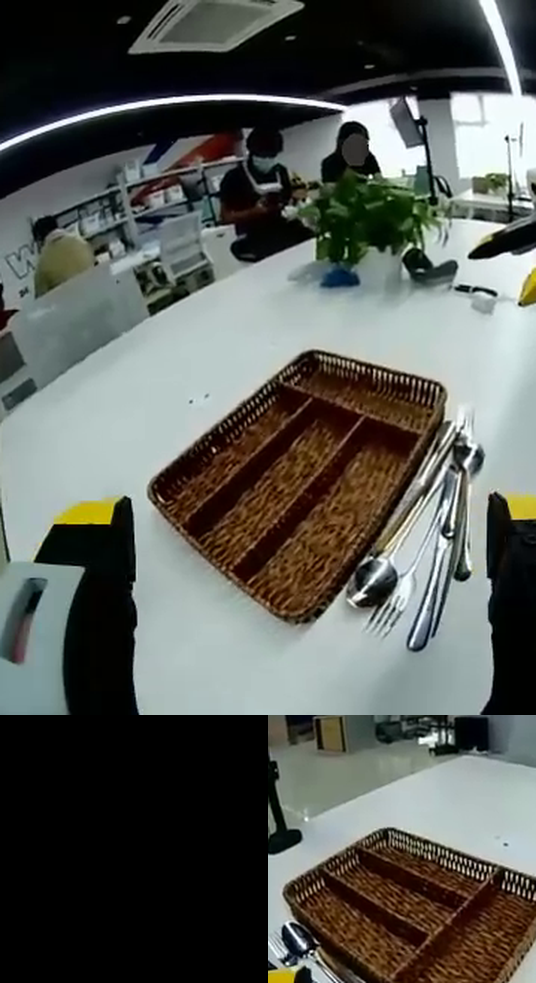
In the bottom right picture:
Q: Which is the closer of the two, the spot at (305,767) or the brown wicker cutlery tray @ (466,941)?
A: The brown wicker cutlery tray @ (466,941).
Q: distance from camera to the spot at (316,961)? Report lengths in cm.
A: 38.1 centimetres.
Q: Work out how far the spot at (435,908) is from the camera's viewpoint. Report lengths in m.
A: 0.436 metres.
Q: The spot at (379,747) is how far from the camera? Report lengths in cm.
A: 508.2 centimetres.
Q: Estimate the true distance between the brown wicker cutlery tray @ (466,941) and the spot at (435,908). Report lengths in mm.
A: 79 millimetres.
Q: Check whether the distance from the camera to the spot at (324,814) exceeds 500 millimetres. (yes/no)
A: Yes.
